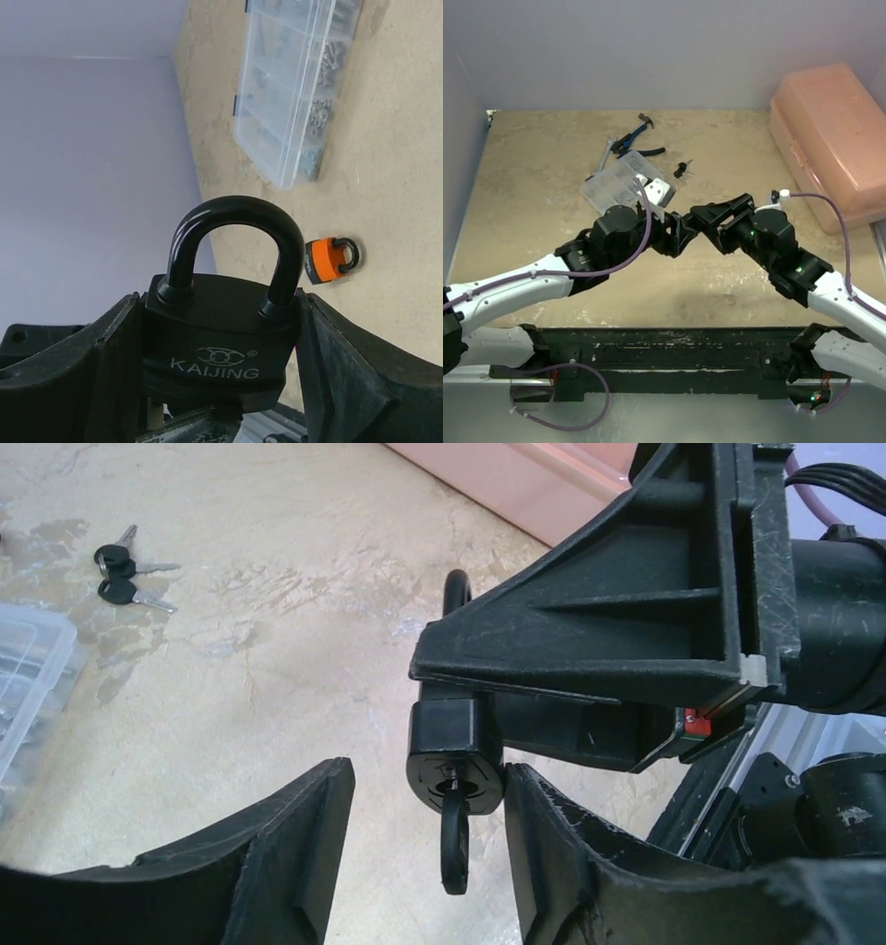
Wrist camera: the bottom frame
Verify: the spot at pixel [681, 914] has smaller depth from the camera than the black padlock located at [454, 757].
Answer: Yep
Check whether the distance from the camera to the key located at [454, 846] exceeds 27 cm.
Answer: Nope
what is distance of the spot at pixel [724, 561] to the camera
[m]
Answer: 0.112 m
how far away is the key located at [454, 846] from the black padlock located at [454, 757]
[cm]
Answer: 2.6 cm
